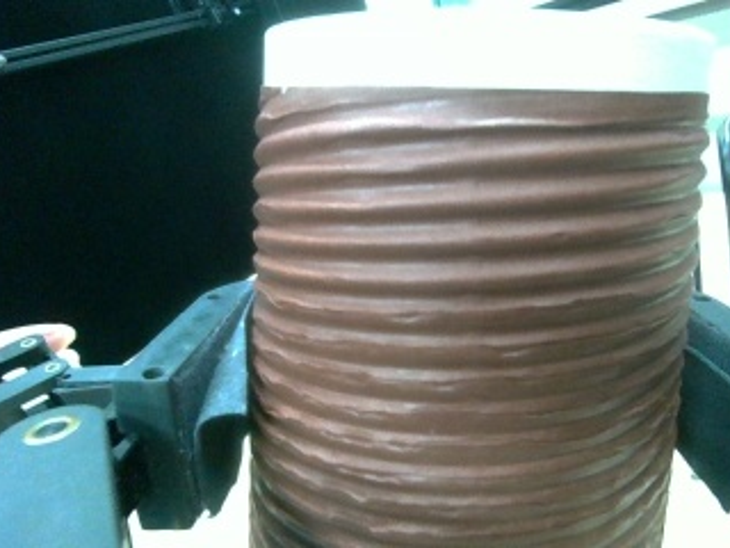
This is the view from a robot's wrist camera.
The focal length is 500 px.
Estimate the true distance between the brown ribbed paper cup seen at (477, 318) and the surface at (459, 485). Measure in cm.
about 2.1 cm

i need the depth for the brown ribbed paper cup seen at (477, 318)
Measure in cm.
about 5.6 cm

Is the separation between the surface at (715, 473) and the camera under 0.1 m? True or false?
true

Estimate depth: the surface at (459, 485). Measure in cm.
about 6.0 cm

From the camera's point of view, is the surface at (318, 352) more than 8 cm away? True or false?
false

